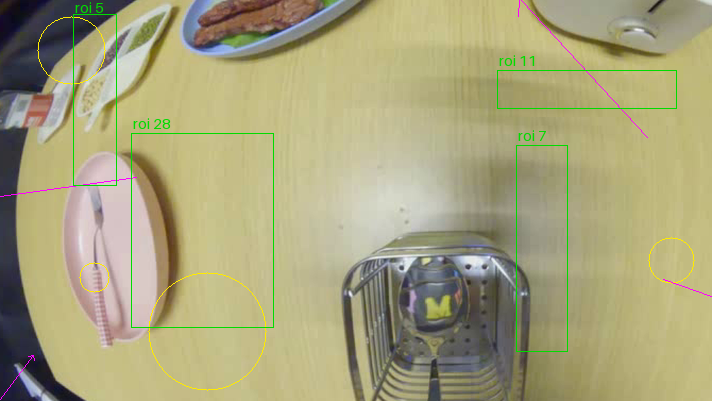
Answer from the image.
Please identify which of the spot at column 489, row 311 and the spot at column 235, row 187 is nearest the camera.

the spot at column 489, row 311

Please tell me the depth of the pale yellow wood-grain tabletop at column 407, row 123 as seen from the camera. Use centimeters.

23.0 centimetres

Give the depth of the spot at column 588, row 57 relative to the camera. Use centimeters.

19.7 centimetres

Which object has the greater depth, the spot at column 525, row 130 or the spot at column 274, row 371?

the spot at column 274, row 371

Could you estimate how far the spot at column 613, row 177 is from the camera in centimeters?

19.0 centimetres

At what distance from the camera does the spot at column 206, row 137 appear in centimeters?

27.7 centimetres

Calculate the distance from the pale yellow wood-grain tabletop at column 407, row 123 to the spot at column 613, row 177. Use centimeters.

15.1 centimetres

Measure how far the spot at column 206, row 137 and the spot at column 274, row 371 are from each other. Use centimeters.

23.5 centimetres

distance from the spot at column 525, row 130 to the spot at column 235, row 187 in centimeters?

21.9 centimetres

